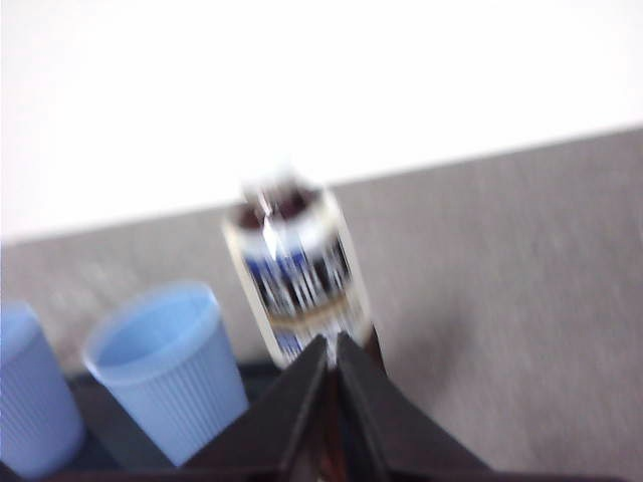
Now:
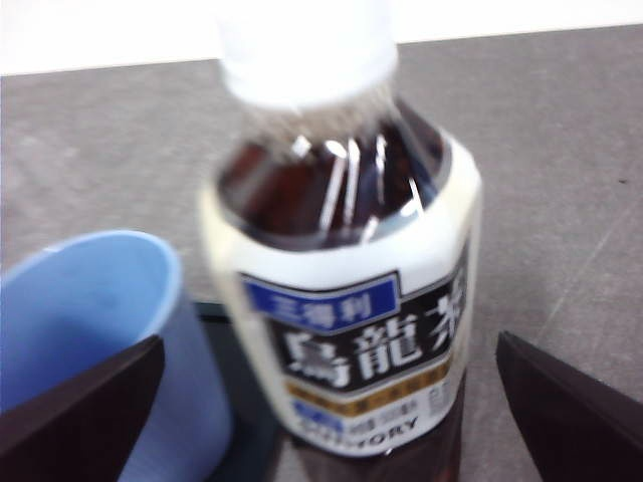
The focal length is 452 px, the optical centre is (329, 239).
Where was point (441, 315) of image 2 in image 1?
[327, 267]
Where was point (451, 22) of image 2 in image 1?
[413, 155]
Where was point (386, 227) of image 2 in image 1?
[294, 226]
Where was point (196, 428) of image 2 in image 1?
[226, 406]
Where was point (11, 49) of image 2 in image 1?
[85, 206]
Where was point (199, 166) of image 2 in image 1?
[228, 271]
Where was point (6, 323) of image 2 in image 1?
[113, 342]
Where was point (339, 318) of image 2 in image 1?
[279, 263]
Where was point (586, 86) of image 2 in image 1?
[512, 187]
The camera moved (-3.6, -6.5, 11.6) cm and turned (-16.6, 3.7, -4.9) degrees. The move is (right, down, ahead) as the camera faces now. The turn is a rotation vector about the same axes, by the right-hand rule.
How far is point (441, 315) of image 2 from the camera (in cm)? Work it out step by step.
Same point in image 1: (327, 267)
Lens distortion: small
With the camera's turn undone = (327, 267) rotated by (16.6, -3.7, 4.9) degrees = (300, 133)
Parallax in y = 133 - 315 = -182 px
Pixels from centre = 133 - 239 = -106 px
Depth = (focal length * move down - pixels from centre * move ahead) / parallax = (452 * (-6.5) - (-106) * 11.6) / (-182) = (-2938 - (-1229.6)) / (-182) = -1708.4 / (-182) = 9.4 cm
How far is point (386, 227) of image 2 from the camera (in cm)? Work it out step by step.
Same point in image 1: (294, 226)
Lens distortion: small
With the camera's turn undone = (294, 226) rotated by (16.6, -3.7, 4.9) degrees = (269, 85)
Parallax in y = 85 - 227 = -142 px
Pixels from centre = 85 - 239 = -154 px
Depth = (focal length * move down - pixels from centre * move ahead) / parallax = (452 * (-6.5) - (-154) * 11.6) / (-142) = (-2938 - (-1786.4)) / (-142) = -1151.6 / (-142) = 8.1 cm
